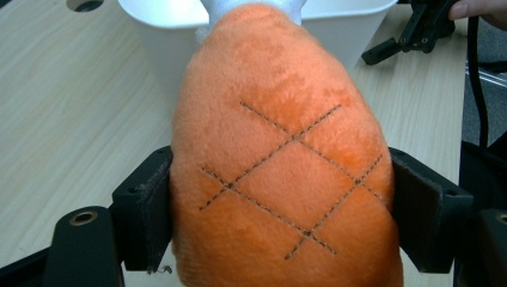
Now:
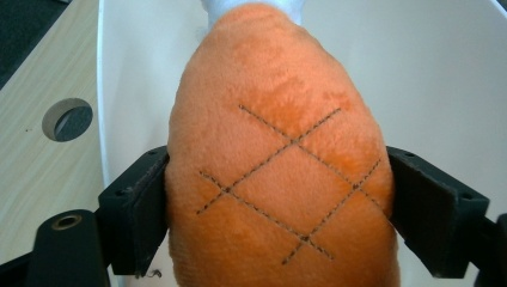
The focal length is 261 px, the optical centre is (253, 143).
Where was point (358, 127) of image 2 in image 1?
moved
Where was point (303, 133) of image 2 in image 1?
moved
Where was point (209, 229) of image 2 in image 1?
moved
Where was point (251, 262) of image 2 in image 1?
moved
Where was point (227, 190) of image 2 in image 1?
moved
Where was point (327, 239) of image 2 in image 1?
moved
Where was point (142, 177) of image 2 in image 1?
on the gripper
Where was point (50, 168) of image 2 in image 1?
[68, 26]
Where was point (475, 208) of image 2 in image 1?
on the gripper
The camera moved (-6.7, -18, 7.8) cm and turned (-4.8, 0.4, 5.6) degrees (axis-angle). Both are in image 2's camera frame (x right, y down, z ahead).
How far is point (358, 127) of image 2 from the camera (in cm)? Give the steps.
Same point in image 1: it moved, so can't triangulate
Depth ≈ 7.2 cm
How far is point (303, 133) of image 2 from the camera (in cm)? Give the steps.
Same point in image 1: it moved, so can't triangulate
Depth ≈ 6.8 cm
